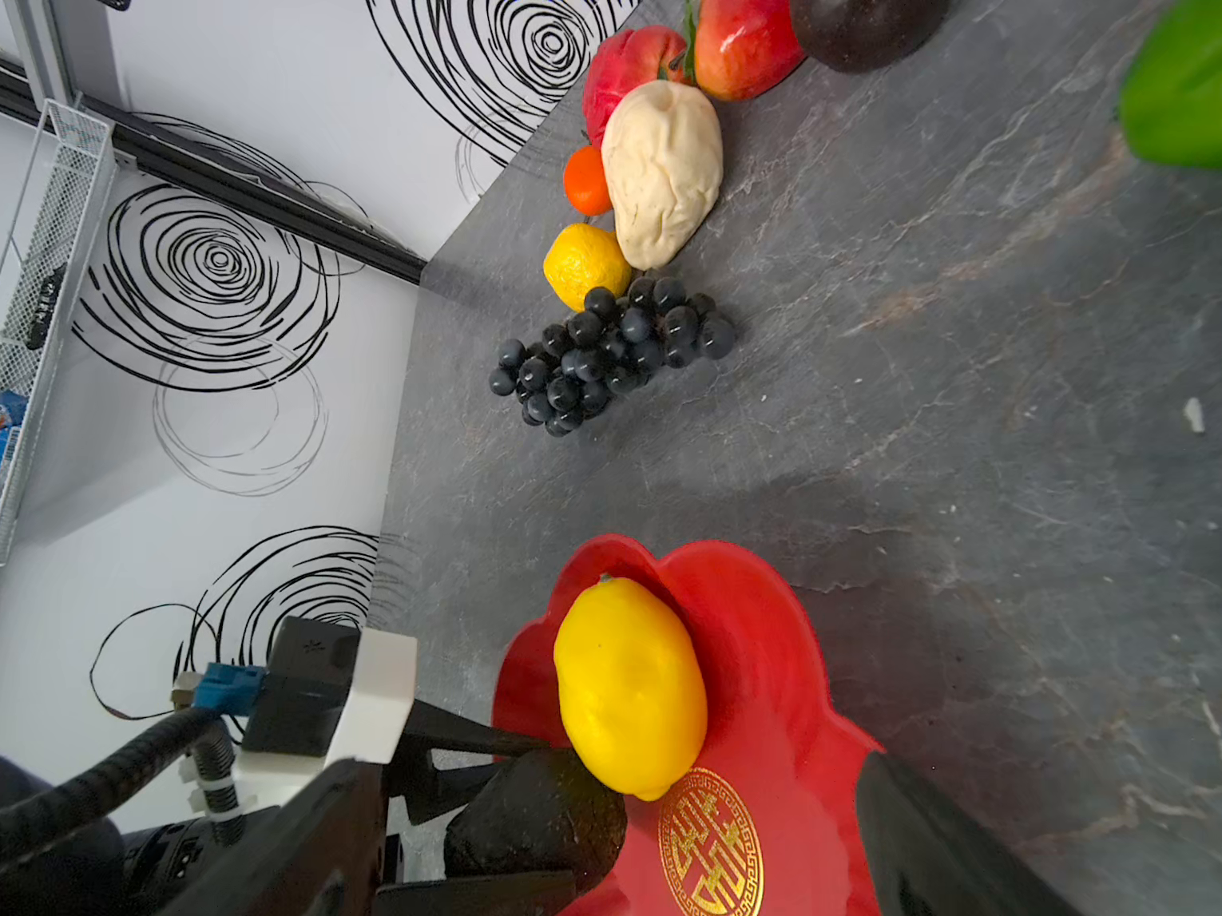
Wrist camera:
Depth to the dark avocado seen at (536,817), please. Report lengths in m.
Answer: About 0.224 metres from the camera.
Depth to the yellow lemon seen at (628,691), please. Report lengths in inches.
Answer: It's 8.1 inches away.
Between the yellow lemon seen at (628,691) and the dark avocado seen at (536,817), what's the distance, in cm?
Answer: My estimate is 7.0 centimetres.
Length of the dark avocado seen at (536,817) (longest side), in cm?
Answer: Approximately 7.3 centimetres.
